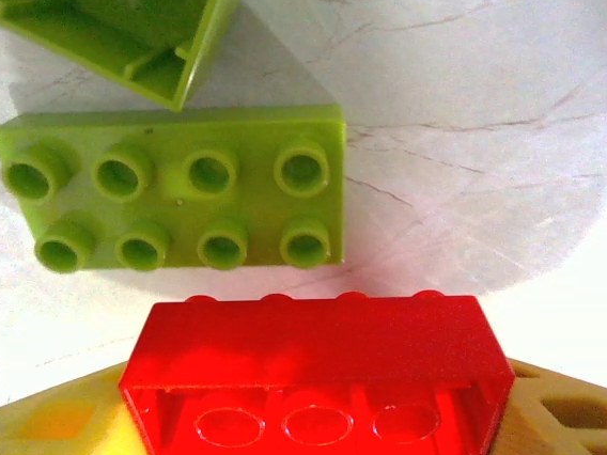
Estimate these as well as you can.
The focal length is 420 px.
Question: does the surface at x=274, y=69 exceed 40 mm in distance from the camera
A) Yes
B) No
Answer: A

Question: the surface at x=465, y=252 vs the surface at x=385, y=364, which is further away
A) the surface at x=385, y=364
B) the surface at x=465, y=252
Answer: B

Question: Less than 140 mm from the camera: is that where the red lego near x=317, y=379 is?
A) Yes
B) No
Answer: A

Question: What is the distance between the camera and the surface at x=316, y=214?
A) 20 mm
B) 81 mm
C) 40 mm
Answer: B

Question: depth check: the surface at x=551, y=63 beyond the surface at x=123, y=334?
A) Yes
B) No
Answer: B

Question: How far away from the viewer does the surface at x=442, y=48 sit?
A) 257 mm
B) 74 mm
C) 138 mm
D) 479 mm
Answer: B

